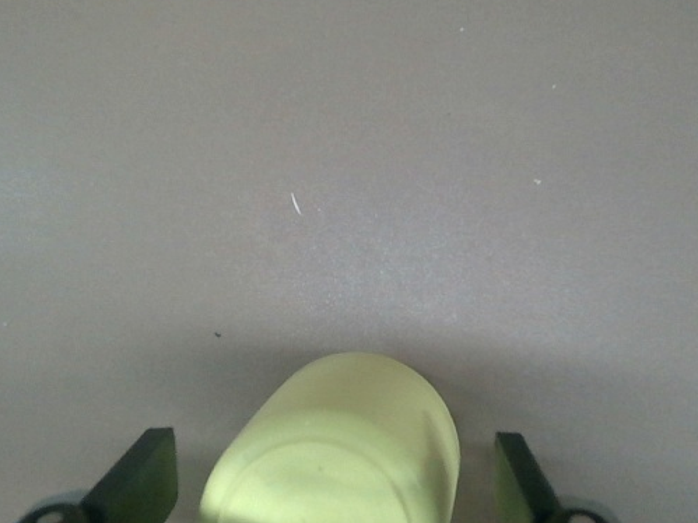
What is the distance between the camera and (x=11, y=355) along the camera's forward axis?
0.22 metres

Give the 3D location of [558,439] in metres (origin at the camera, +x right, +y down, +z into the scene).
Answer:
(0.076, 0.064, 0.193)

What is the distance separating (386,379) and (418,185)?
0.268ft

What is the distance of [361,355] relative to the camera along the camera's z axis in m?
0.20

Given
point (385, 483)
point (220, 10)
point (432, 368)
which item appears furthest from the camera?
point (220, 10)

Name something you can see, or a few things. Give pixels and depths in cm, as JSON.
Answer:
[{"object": "yellow cup", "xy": [333, 473], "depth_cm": 11.9}]

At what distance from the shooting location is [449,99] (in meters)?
0.21

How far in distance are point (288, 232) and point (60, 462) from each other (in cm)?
12.5

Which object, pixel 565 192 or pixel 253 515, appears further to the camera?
pixel 565 192

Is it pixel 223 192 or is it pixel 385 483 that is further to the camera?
pixel 223 192

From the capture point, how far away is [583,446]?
0.628ft

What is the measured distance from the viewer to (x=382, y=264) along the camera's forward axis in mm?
208

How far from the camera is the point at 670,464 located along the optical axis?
0.613ft

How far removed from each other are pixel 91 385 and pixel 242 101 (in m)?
0.13

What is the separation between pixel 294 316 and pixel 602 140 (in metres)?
0.14

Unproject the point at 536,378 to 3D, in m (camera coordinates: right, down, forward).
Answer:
(0.069, 0.043, 0.196)

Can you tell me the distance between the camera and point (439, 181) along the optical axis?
0.21m

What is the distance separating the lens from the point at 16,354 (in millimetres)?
222
